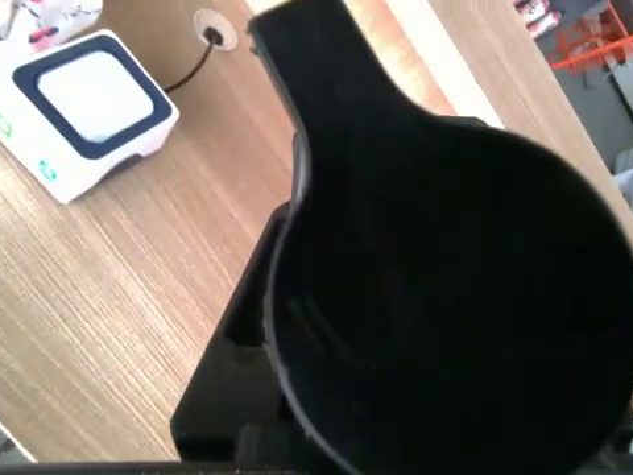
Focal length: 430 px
Operator: Tell me how wide the scanner at column 83, row 106 is.
Robot: About 12.2cm.
